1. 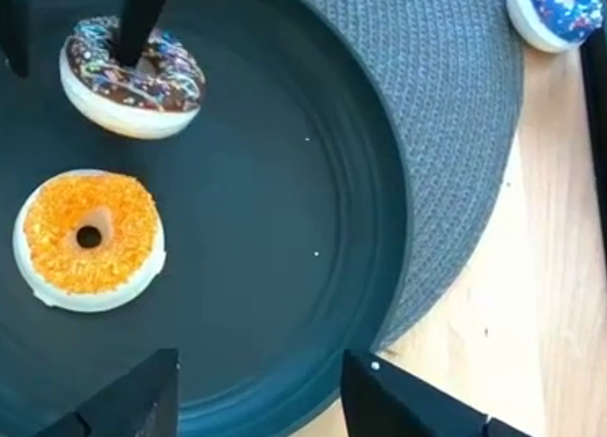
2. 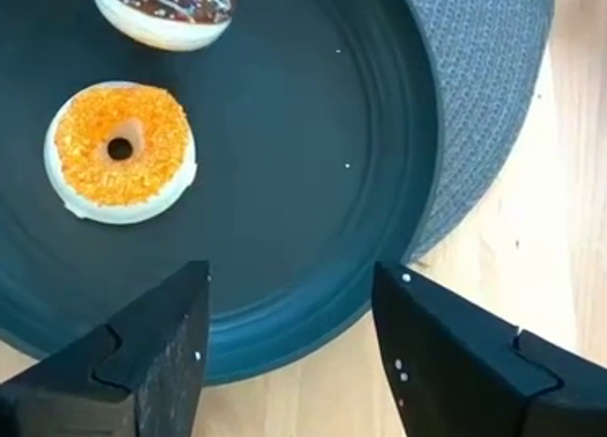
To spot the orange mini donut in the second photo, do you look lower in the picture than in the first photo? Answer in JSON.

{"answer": "no"}

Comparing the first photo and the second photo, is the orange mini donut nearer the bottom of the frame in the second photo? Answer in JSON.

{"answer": "no"}

